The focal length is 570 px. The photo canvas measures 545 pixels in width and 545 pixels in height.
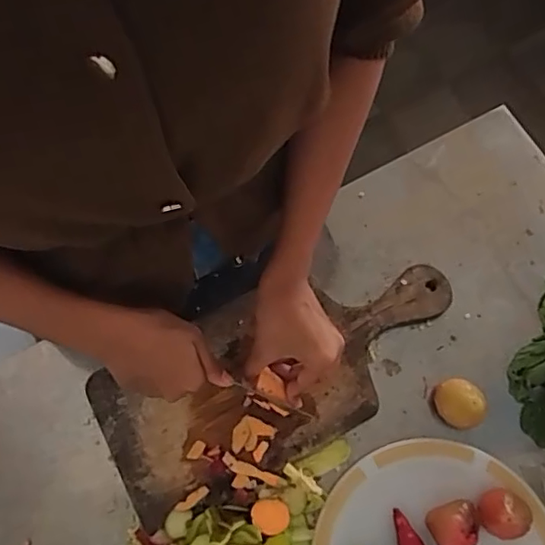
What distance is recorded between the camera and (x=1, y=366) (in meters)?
0.58

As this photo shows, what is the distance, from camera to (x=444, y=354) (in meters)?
0.58

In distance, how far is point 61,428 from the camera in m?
0.56

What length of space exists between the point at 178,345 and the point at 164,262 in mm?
81

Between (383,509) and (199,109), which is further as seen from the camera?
(383,509)

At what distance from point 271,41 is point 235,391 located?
0.39 metres

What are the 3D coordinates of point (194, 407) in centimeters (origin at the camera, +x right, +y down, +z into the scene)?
(-7.7, 13.3, 56.1)

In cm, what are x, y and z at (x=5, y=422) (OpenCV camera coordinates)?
(-26.7, 14.9, 57.0)

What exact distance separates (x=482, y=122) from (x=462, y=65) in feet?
3.66

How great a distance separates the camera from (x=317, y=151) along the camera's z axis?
436 millimetres

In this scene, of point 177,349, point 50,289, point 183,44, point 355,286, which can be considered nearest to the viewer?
point 183,44

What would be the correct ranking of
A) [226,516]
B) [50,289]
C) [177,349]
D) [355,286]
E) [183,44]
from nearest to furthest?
[183,44] < [50,289] < [177,349] < [226,516] < [355,286]

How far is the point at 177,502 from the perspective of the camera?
527 mm

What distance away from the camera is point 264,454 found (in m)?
0.54

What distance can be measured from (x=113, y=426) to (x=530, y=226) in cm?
48.4

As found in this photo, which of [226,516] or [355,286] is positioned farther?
[355,286]

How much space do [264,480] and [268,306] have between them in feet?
0.56

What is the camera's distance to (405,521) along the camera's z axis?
0.52m

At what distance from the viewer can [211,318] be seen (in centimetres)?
58.9

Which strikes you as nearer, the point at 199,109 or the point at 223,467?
the point at 199,109

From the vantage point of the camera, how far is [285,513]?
522mm

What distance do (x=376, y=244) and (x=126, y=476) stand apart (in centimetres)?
34.7

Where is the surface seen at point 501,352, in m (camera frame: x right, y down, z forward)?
(0.234, 0.081, 0.581)
